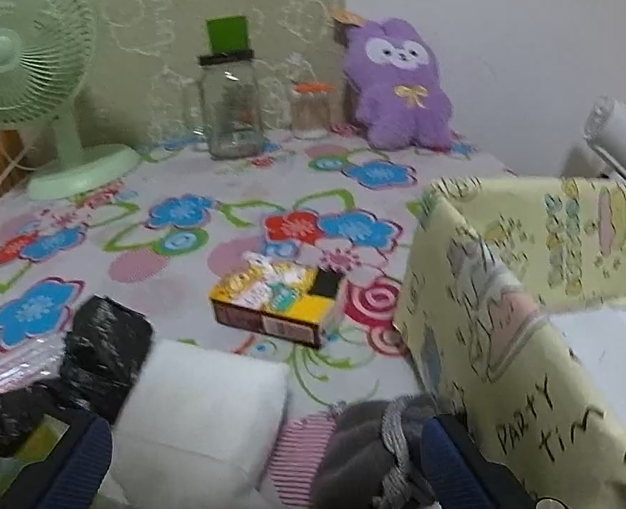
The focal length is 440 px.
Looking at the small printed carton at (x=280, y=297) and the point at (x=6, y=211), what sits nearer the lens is the small printed carton at (x=280, y=297).
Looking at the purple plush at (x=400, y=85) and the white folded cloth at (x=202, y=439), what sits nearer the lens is the white folded cloth.
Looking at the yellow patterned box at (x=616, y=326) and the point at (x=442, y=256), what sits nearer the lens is the point at (x=442, y=256).
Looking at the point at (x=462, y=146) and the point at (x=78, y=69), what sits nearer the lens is the point at (x=78, y=69).
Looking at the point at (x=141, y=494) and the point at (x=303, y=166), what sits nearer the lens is the point at (x=141, y=494).
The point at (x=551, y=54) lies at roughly 656 mm from the camera.
